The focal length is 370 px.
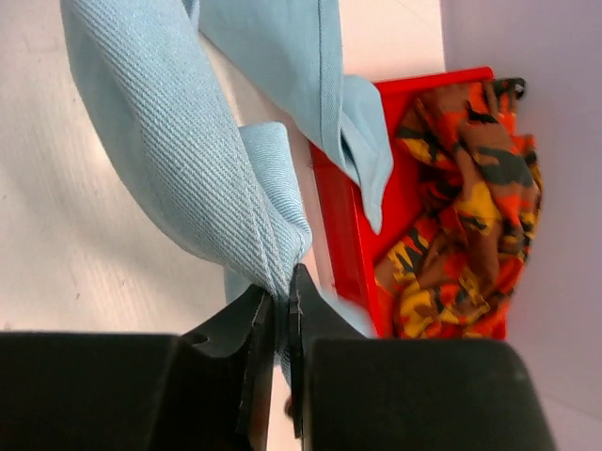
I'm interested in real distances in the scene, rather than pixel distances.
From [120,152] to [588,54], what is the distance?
531mm

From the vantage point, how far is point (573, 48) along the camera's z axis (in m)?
0.436

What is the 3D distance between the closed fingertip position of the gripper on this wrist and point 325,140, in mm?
192

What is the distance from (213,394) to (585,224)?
583mm

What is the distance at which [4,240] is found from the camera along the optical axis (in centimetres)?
26.3

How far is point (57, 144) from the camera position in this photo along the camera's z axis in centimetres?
27.6

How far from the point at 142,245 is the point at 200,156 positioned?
24.4 cm

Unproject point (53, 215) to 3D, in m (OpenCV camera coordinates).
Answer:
(-0.190, -0.012, 0.279)

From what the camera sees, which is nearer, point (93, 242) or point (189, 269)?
point (93, 242)

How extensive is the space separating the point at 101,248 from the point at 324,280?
24.7 centimetres

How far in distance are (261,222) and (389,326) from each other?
0.409 metres

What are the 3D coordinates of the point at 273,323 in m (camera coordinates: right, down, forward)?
(-0.007, 0.023, 0.090)

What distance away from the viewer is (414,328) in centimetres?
46.1

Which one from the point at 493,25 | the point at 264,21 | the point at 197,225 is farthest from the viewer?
the point at 493,25

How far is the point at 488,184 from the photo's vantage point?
0.428 m

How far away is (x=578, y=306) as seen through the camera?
517 millimetres

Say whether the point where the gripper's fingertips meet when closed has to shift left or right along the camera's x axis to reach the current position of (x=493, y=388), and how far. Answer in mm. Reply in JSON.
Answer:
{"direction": "right", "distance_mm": 23}

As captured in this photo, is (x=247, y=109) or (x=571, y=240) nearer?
(x=247, y=109)

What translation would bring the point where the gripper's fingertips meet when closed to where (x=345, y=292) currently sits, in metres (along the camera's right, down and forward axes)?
(0.060, 0.057, 0.294)

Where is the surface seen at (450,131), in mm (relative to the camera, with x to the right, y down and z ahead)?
(183, -123, 450)

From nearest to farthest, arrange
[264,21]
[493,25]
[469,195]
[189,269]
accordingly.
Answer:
1. [264,21]
2. [189,269]
3. [469,195]
4. [493,25]

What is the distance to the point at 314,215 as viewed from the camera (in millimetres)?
431

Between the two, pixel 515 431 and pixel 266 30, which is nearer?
pixel 515 431

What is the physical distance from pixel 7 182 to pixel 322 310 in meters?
0.278

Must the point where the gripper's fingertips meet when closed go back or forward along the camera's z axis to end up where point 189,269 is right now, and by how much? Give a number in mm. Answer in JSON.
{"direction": "forward", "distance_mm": 200}

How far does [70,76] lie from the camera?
0.276m

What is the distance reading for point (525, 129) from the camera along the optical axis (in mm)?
504
